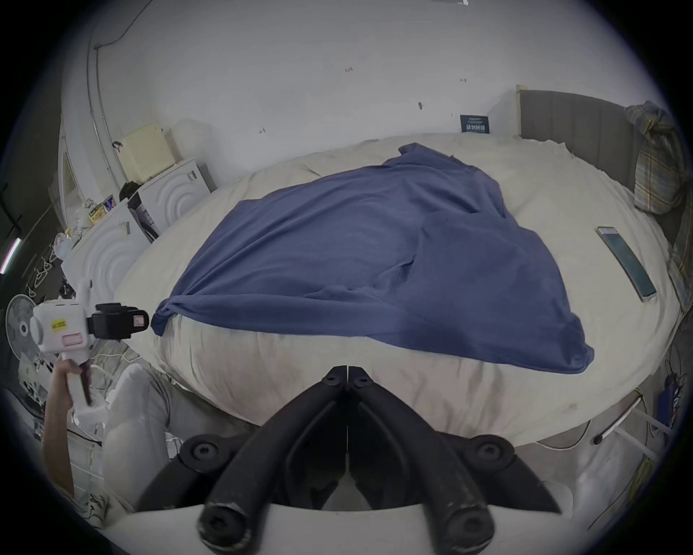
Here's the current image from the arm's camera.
Question: Pick the farther one: point x=327, y=153 or point x=440, y=291.
Answer: Point x=327, y=153

Question: At what distance from the camera does point x=313, y=216 appear?
Answer: Roughly 34.6 centimeters

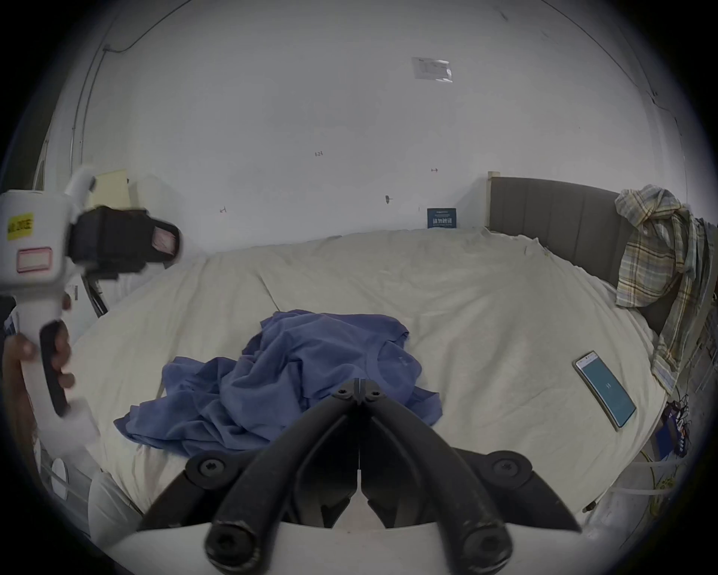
Question: Pick the farther one: the creased cream sheet @ x=487, y=295 or point x=288, y=163.
Answer: Point x=288, y=163

Question: At what distance from the camera does point x=502, y=384 appear?
Answer: Roughly 24.3 centimeters

